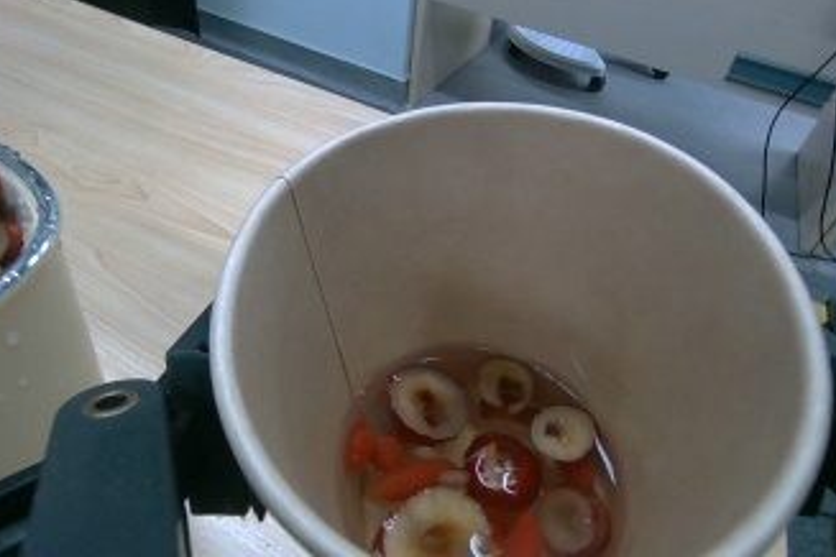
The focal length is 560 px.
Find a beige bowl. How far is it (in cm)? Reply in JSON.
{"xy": [510, 228], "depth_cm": 11.9}
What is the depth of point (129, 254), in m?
0.311
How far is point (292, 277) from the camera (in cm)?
8.9
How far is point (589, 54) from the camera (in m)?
1.934
